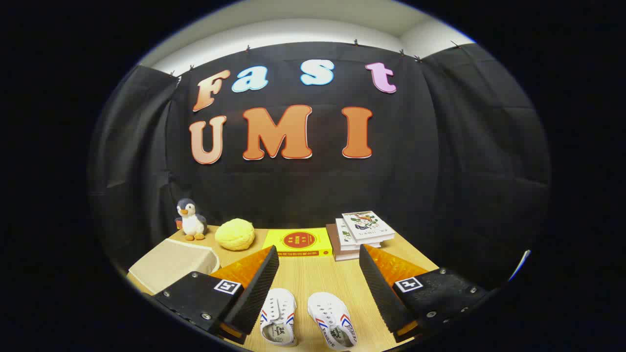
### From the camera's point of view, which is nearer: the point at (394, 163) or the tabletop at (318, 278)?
The tabletop at (318, 278)

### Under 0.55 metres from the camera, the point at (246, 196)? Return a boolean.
False

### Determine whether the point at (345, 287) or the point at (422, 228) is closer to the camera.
The point at (345, 287)

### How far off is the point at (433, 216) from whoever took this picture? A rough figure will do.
Around 0.84 metres

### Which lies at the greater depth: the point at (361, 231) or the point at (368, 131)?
The point at (368, 131)

